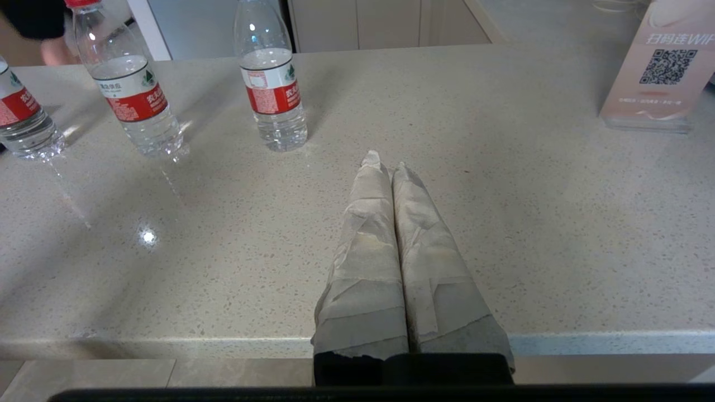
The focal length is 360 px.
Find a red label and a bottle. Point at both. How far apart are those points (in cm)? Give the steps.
Red label: pixel (140, 106), depth ≈ 43.6 cm
Bottle: pixel (261, 41), depth ≈ 39.3 cm
Offset across the image ≈ 17.1 cm
Depth offset = 43.6 - 39.3 = 4.3 cm
Distance = √(offset across the image² + depth offset²) = √(17.1² + 4.3²) = 17.6 cm
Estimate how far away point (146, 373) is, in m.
1.11
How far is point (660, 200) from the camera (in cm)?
38.2
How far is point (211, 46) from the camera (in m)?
1.81
